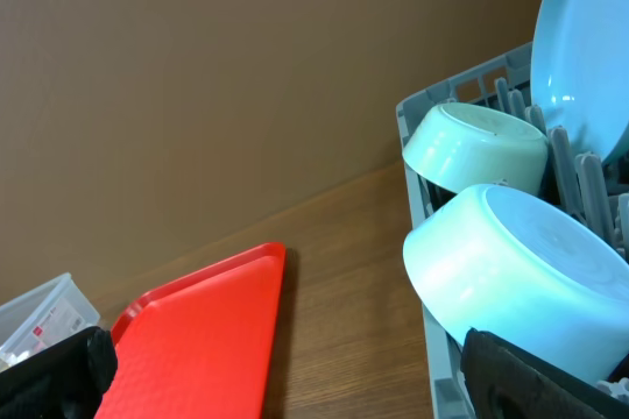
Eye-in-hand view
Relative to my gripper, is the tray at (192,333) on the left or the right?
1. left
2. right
1.

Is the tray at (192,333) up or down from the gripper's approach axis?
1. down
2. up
1.

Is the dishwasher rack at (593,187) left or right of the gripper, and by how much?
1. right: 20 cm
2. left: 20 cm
1.

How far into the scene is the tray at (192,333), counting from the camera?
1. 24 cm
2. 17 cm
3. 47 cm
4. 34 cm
3.

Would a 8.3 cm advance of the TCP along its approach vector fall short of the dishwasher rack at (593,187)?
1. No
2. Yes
2.

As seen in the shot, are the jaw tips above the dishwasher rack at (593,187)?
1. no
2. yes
1.

